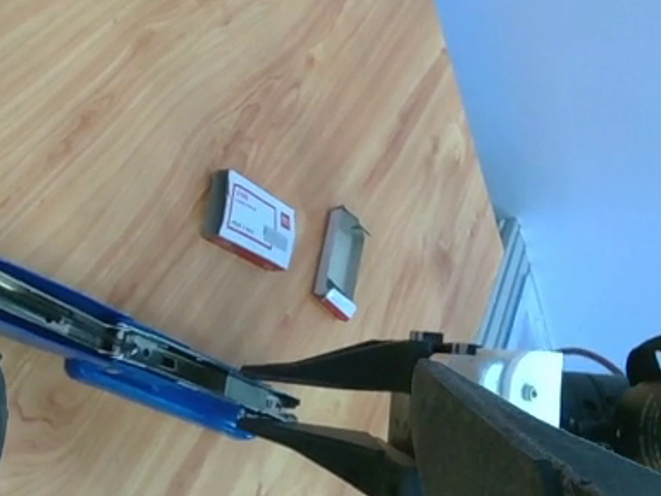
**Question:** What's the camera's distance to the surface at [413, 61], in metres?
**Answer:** about 0.69 metres

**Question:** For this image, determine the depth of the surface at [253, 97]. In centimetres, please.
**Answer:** about 46 centimetres

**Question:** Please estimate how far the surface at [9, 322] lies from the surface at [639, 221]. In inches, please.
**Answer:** about 31 inches

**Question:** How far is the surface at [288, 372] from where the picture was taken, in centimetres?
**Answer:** about 37 centimetres

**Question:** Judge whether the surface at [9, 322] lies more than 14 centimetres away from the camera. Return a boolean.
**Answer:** true

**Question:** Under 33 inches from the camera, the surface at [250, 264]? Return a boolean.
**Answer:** true

